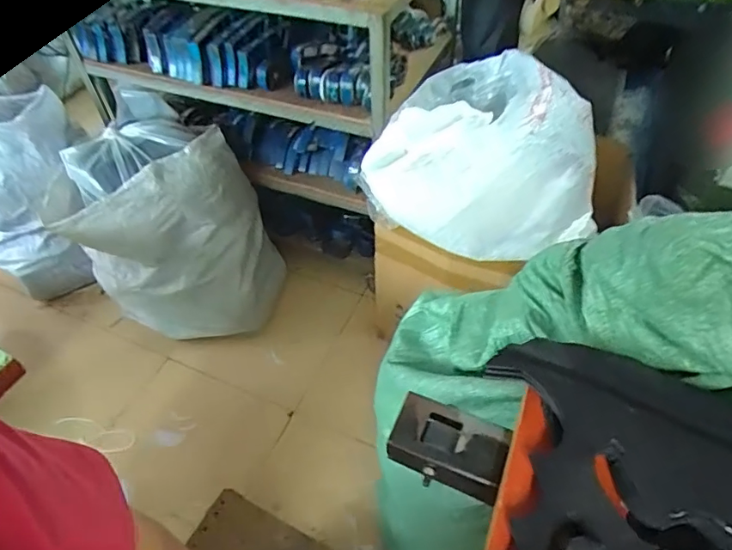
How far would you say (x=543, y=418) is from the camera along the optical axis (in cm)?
48.0

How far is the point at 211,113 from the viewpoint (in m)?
1.51

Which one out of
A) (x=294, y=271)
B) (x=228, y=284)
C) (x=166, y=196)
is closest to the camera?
(x=166, y=196)

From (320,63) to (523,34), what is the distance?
71.6 cm

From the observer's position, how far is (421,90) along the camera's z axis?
137.3 centimetres

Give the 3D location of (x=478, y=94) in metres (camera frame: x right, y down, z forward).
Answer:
(0.296, -0.474, 1.343)

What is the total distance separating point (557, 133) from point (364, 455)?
103.9 cm

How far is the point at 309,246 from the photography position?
5.876ft

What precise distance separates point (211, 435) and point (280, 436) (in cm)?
20.8

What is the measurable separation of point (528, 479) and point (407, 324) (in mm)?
522

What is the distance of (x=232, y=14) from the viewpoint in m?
1.08

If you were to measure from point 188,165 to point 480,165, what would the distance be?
2.584 feet

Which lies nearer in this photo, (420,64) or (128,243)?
(128,243)

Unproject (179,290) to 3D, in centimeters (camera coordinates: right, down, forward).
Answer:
(-54.4, 4.6, 149.3)

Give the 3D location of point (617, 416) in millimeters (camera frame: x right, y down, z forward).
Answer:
(218, 122, 444)

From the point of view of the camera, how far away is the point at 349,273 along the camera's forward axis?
1.79m

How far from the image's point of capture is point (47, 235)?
1536 millimetres

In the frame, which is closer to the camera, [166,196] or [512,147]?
[512,147]

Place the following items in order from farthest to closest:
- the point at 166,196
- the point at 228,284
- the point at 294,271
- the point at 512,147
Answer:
the point at 294,271 > the point at 228,284 > the point at 166,196 > the point at 512,147

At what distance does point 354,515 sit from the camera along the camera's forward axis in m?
1.50

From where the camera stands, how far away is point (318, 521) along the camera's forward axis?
4.945 ft

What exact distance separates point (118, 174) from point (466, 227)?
88.9 centimetres

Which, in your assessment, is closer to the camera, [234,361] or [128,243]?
[128,243]
